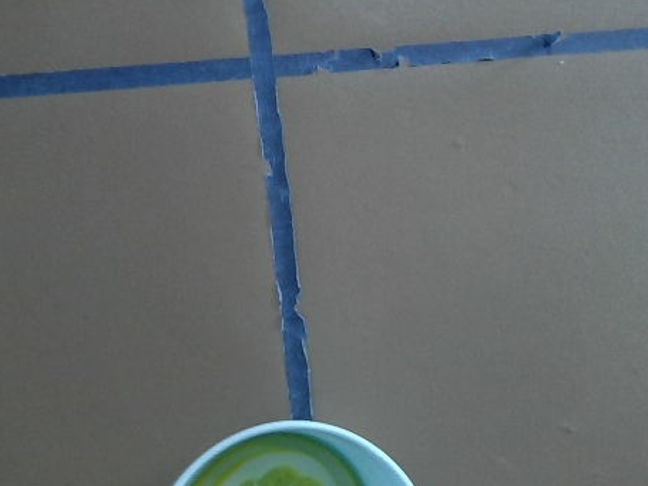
distance camera to point (x=114, y=257): 10.2 inches
point (x=120, y=101) → point (x=550, y=255) length: 7.5 inches
lens-to-point (x=550, y=255) distance: 11.1 inches
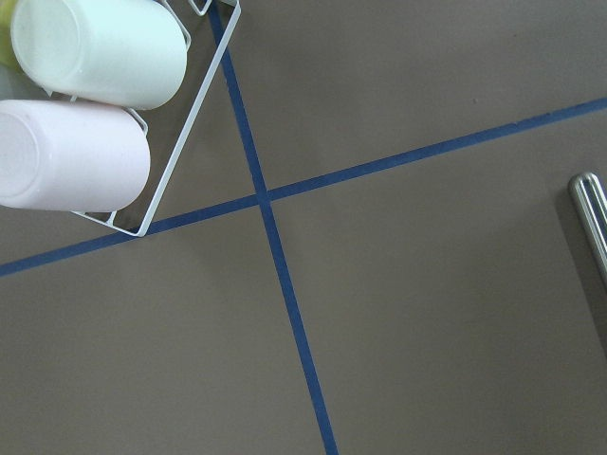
distance camera to point (x=54, y=315): 15.3 inches
point (x=54, y=315) → point (x=457, y=140) length: 15.4 inches
lens-to-point (x=457, y=140) distance: 15.6 inches
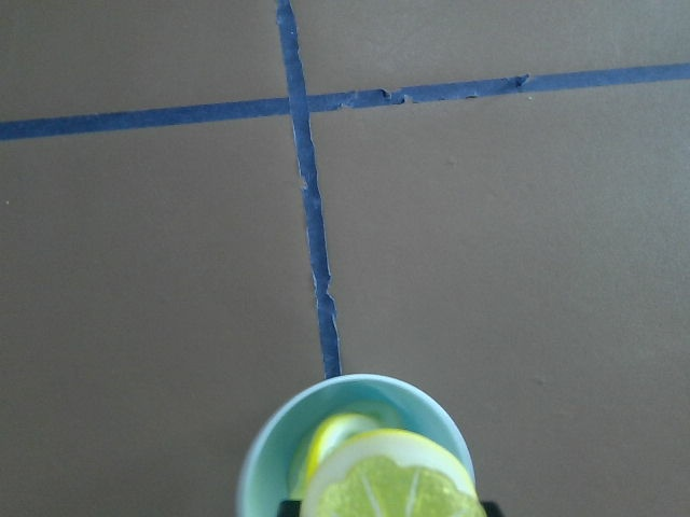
distance camera to point (x=625, y=280): 10.9 inches
point (x=437, y=88) → point (x=268, y=434) length: 8.0 inches
lens-to-point (x=657, y=87) distance: 11.6 inches
